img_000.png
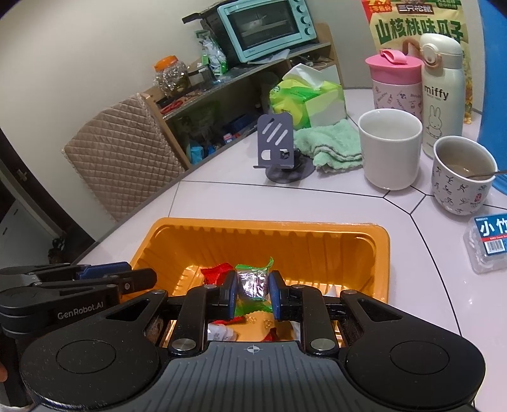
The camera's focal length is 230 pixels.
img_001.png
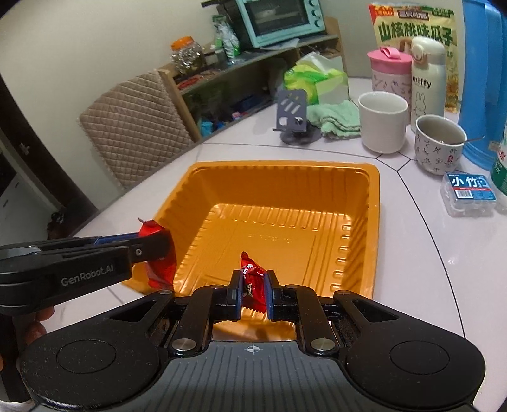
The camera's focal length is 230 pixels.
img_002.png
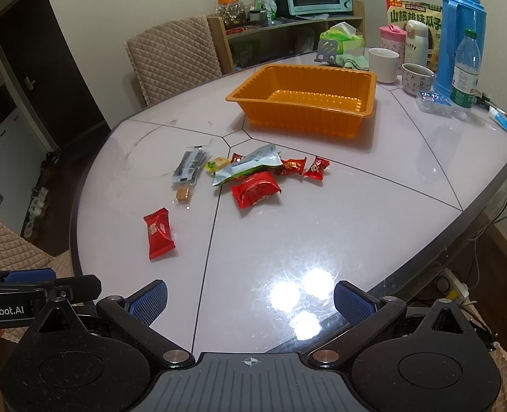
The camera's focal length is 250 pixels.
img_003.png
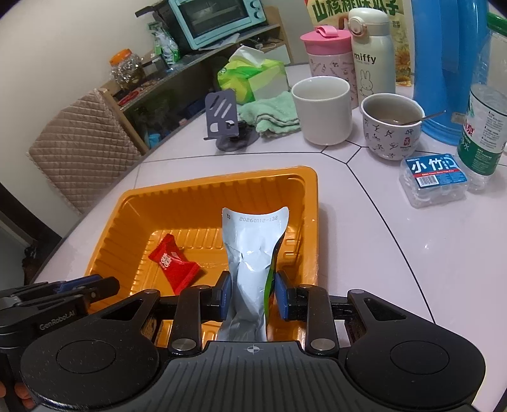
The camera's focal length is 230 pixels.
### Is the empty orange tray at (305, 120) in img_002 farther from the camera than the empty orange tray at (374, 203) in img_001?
yes

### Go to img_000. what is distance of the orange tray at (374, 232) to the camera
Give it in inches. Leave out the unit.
6.9

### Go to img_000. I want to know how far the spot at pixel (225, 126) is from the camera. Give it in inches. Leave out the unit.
45.4

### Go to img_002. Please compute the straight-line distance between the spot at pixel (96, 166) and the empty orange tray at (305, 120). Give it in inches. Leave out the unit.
19.7

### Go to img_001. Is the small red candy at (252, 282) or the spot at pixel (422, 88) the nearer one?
small red candy at (252, 282)

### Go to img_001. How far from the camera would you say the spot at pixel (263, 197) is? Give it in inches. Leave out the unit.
13.2

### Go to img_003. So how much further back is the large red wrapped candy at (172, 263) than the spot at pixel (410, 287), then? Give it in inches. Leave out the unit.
2.7

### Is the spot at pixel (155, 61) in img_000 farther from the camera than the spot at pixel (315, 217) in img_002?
yes

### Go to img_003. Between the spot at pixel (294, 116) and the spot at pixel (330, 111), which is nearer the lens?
spot at pixel (330, 111)

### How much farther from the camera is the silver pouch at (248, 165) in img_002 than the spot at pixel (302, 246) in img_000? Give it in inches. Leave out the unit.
6.8

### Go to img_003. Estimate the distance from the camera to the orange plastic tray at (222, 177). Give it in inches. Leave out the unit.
10.1

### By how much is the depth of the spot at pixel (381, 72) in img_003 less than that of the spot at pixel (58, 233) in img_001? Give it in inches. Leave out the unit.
69.7

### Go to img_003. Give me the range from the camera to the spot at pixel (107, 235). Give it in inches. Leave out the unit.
10.8

